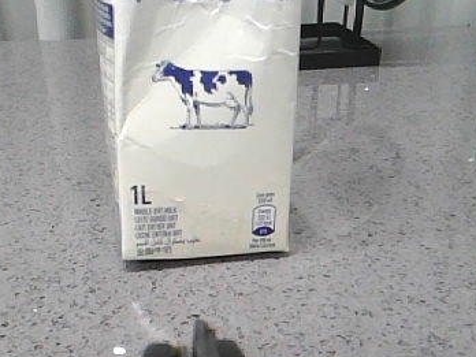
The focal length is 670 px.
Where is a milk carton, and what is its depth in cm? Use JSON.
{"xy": [200, 8], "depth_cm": 24.4}
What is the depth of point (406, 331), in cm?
24.5
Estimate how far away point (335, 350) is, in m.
0.24
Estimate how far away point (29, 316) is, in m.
0.26
